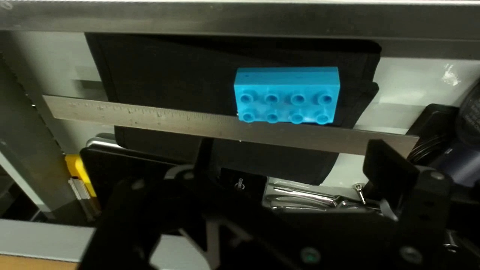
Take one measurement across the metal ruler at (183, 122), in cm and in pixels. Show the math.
Real span ≈ 30.9 cm
Edges: (48, 108), (412, 148)
Span in the image = √((412 − 48)² + (148 − 108)²) = 366 px
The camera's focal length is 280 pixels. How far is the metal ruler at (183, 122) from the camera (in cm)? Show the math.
Depth = focal length × real span ÷ span in the image = 280 × 30.9 ÷ 366 = 23.6 cm
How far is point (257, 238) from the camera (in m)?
0.08
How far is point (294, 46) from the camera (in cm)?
18.4
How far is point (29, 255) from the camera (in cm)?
25.3
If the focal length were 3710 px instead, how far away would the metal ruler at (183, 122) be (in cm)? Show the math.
Depth = focal length × real span ÷ span in the image = 3710 × 30.9 ÷ 366 = 313.2 cm
